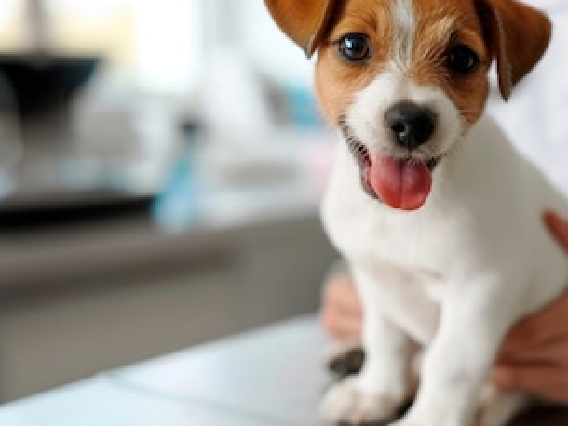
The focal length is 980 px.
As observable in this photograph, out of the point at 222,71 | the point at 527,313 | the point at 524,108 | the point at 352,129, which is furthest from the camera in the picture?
the point at 222,71

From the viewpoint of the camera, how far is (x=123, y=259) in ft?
4.74

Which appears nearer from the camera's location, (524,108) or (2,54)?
(524,108)

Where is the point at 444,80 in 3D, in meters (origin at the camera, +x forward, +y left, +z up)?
(0.51, -0.08, 0.07)

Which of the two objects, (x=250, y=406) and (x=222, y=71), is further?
(x=222, y=71)

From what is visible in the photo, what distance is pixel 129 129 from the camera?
2.18 metres

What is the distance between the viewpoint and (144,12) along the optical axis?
99.3 inches

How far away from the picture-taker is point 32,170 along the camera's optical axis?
154 cm

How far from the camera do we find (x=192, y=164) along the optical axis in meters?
2.07

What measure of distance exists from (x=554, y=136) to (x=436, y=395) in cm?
49

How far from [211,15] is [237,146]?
20.8 inches

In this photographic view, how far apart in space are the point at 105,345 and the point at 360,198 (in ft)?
3.29

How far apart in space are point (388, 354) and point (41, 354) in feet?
2.84

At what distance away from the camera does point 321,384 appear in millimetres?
769

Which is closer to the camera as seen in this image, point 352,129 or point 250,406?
point 352,129

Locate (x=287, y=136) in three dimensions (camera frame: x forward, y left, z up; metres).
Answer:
(2.31, -0.01, 0.18)

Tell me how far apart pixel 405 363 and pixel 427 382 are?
0.29 feet

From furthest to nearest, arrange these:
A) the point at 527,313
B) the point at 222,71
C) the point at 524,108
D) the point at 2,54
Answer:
the point at 222,71 → the point at 2,54 → the point at 524,108 → the point at 527,313

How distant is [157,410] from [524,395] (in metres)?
0.26

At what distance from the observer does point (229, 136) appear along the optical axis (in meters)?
2.35

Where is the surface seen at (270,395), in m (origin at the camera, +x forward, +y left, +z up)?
(0.74, 0.01, -0.14)

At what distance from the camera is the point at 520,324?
2.16ft

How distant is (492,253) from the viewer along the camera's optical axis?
0.57 metres
